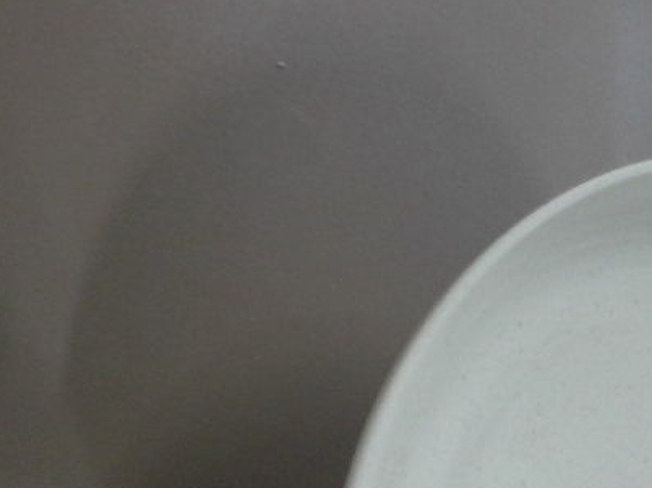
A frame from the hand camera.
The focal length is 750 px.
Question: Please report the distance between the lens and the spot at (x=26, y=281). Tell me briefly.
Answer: The spot at (x=26, y=281) lies at roughly 18.6 centimetres from the camera.

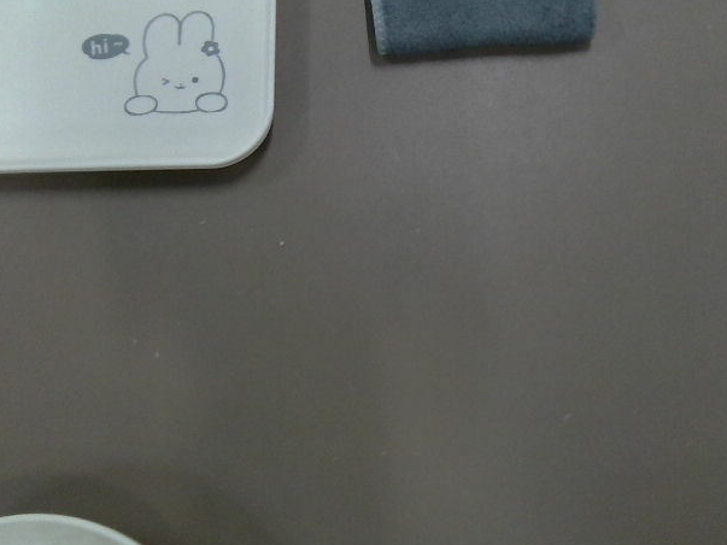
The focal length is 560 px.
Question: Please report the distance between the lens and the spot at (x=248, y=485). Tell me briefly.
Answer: The spot at (x=248, y=485) lies at roughly 29.1 centimetres from the camera.

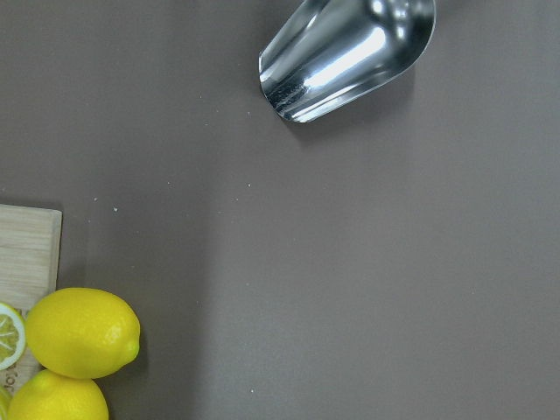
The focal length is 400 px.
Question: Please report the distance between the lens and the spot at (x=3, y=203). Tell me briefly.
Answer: The spot at (x=3, y=203) lies at roughly 35.5 centimetres from the camera.

